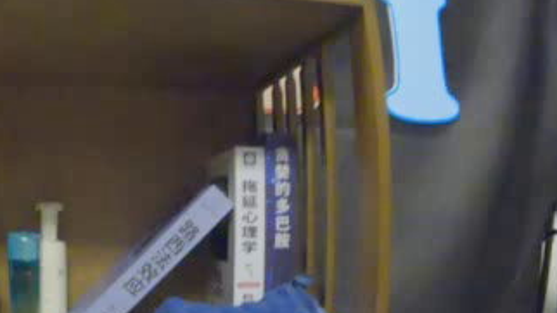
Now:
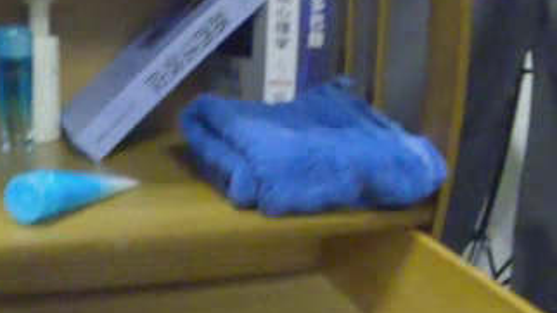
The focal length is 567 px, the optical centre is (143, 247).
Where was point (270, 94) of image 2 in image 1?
[239, 294]
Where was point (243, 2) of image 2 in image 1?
[211, 210]
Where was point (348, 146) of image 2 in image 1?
out of view
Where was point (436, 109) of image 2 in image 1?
[365, 302]
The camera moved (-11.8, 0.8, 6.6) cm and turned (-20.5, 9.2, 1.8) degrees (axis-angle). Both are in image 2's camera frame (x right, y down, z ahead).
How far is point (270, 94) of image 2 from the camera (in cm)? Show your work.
Match in image 1: (239, 294)
Lens distortion: too large to triangulate
Depth ≈ 53.2 cm
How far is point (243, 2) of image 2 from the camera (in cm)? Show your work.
Match in image 1: (211, 210)
Lens distortion: too large to triangulate
Depth ≈ 48.5 cm
